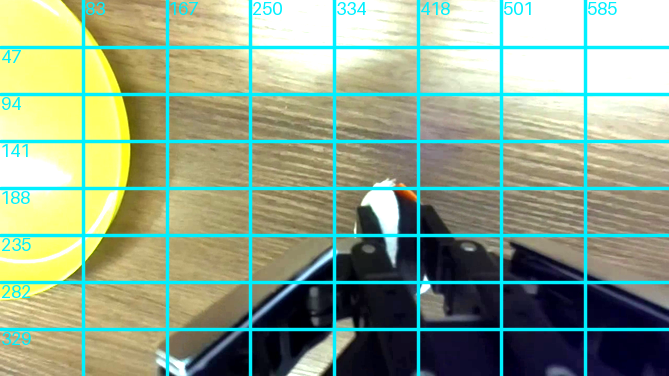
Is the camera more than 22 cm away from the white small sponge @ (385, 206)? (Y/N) N
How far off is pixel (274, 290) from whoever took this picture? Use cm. 10.4
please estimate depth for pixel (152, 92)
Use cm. 19.8
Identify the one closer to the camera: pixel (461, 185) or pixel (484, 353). pixel (484, 353)
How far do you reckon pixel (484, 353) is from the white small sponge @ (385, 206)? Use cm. 7.5
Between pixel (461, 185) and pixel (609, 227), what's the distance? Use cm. 6.6
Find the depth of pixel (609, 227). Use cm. 17.1
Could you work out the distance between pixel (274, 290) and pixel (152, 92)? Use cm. 14.4
